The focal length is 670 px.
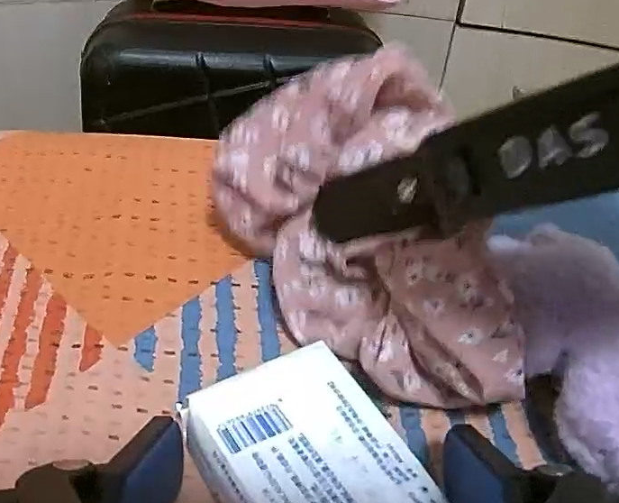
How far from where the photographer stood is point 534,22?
94.9 cm

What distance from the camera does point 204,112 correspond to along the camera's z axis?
715 millimetres

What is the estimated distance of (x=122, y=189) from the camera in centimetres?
24.4

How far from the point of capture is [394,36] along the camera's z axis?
3.065ft

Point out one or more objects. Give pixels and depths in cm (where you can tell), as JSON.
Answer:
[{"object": "patterned bed cover", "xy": [83, 212], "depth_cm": 23.0}, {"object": "pink floral cloth", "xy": [371, 257]}, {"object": "white printed box", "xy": [344, 482], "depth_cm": 13.7}]

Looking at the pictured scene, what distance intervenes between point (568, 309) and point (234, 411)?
0.303ft

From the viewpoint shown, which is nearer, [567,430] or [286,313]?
[567,430]

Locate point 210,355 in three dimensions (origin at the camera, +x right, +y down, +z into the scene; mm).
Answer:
(-28, 29, 188)

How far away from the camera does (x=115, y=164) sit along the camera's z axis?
0.258m

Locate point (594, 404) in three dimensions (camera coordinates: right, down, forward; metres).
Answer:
(0.072, 0.038, 0.157)

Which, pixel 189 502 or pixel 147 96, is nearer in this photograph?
pixel 189 502

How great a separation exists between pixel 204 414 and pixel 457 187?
0.245 ft

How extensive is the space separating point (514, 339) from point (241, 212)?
9.5cm

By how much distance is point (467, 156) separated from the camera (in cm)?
11.6

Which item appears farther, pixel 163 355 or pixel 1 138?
pixel 1 138

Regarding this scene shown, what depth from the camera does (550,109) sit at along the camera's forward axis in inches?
3.86

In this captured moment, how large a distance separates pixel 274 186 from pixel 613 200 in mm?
184

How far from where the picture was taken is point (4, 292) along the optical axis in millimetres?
194
